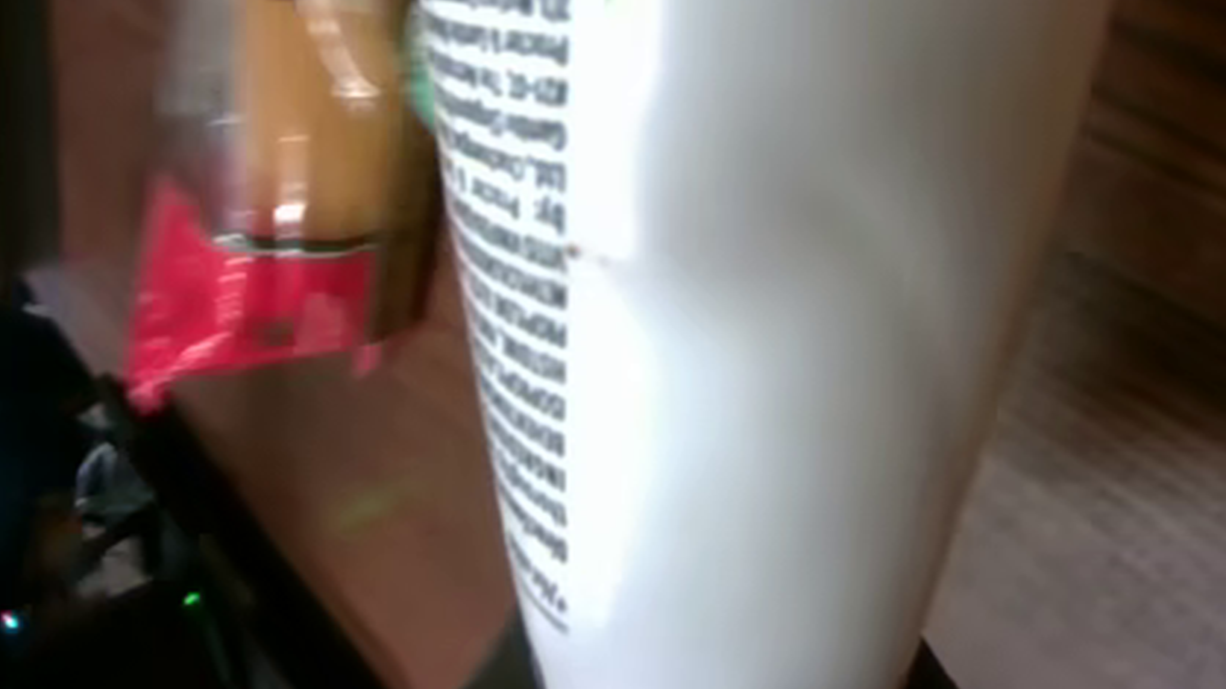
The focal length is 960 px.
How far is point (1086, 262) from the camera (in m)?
0.149
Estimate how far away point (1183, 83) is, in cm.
13.4
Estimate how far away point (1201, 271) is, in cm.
13.8
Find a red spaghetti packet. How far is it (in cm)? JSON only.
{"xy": [241, 306], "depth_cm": 24.1}
